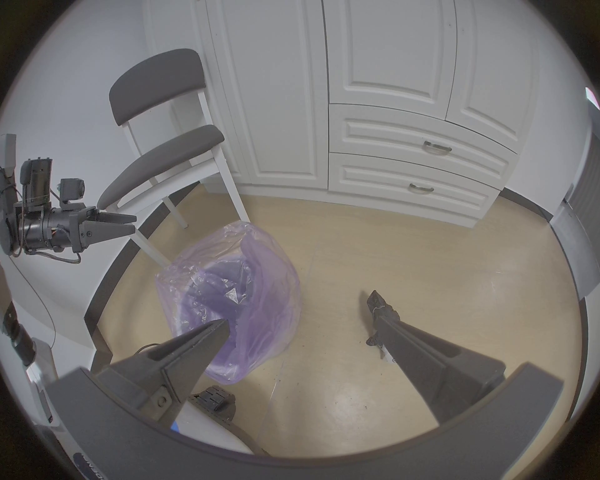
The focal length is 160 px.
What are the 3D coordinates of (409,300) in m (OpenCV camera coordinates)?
(0.365, 0.196, 0.449)

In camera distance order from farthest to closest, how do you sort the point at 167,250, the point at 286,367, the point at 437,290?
the point at 167,250, the point at 437,290, the point at 286,367

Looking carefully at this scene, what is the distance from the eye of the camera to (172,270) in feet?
0.973

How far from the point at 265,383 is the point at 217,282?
1.026 ft

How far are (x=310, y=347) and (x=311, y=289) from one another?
0.181 metres

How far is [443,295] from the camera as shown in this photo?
43.5cm

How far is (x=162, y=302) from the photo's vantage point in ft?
0.819

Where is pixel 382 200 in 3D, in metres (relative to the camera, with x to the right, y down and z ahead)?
(0.383, -0.185, 0.681)

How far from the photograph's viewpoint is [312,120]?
1.625 ft

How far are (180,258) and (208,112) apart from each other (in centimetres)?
59.5

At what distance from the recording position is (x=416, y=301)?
44.2cm

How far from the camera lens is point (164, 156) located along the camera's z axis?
29.5 centimetres

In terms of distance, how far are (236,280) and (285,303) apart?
7.32 inches

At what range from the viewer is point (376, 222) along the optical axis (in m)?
0.679

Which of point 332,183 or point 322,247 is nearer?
point 322,247

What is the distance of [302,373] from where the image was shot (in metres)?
0.359

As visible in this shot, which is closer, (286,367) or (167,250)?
(286,367)

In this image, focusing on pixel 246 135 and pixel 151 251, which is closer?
pixel 151 251

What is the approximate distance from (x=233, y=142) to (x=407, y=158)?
0.734m

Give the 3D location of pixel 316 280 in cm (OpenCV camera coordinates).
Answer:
(5.9, 13.4, 53.8)

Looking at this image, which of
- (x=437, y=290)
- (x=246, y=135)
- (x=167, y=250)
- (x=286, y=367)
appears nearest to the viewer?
(x=286, y=367)

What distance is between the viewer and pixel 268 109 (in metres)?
0.495

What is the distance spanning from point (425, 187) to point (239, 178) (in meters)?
0.889
